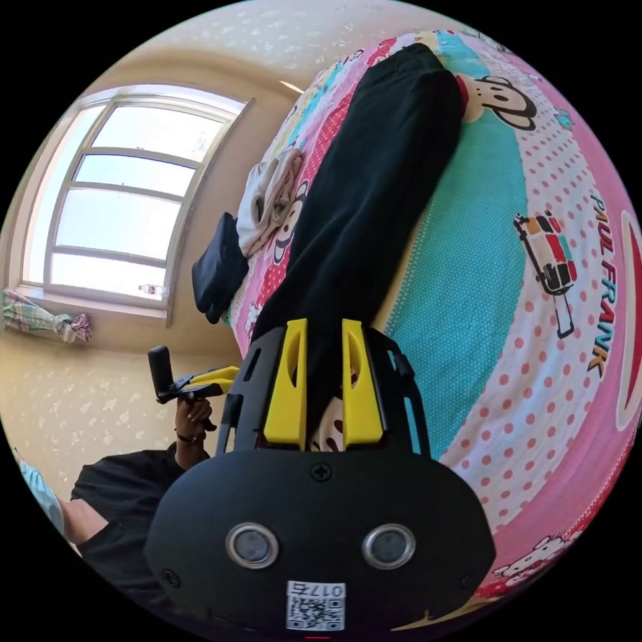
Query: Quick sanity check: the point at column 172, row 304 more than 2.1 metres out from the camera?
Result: no
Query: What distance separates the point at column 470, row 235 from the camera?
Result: 0.125 metres
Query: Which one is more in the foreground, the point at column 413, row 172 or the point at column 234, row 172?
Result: the point at column 413, row 172
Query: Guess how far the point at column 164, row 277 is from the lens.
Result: 1.088 metres
